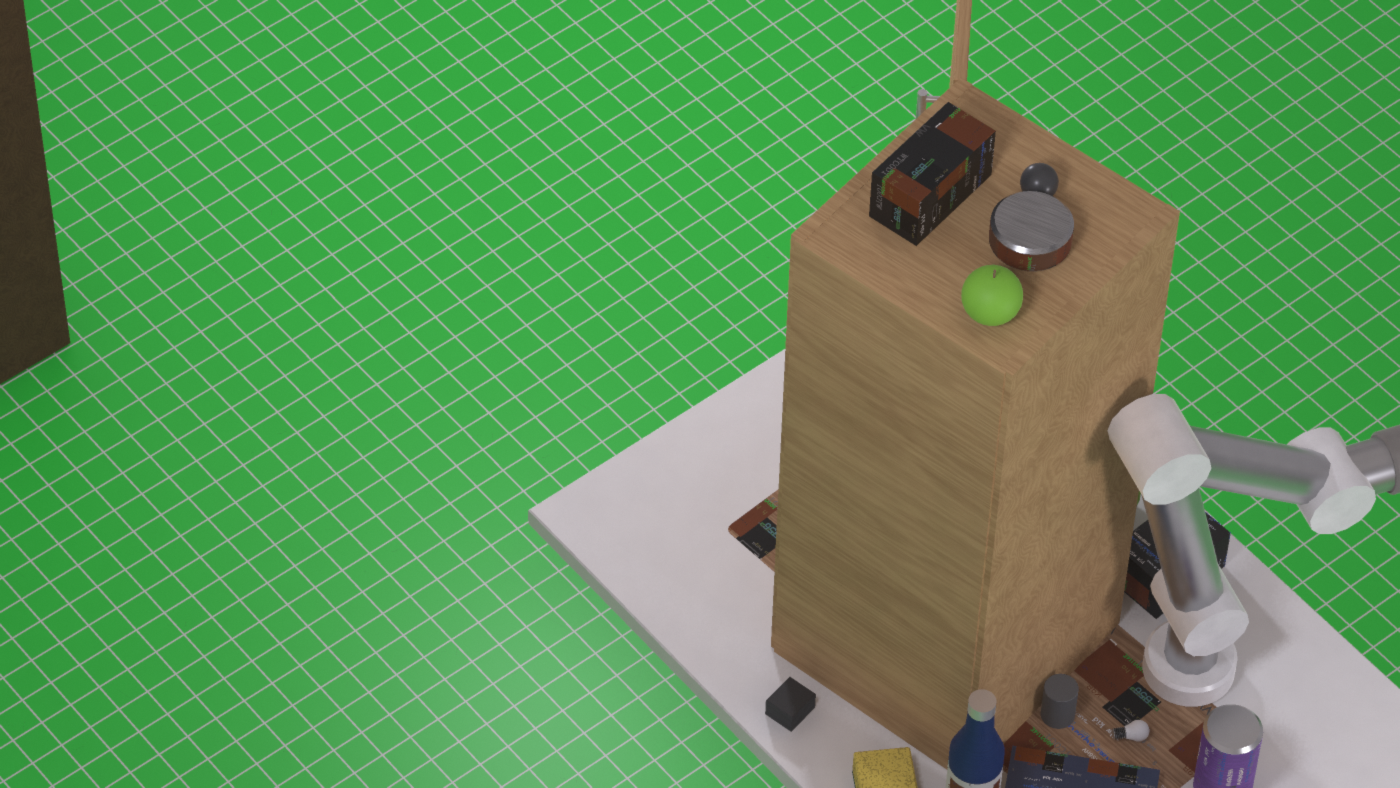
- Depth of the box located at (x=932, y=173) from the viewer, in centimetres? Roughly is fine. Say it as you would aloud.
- four hundred eighty-six centimetres
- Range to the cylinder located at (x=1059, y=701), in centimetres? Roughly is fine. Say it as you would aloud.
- five hundred thirty-six centimetres
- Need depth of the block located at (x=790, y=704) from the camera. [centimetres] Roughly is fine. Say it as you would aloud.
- five hundred thirty-eight centimetres
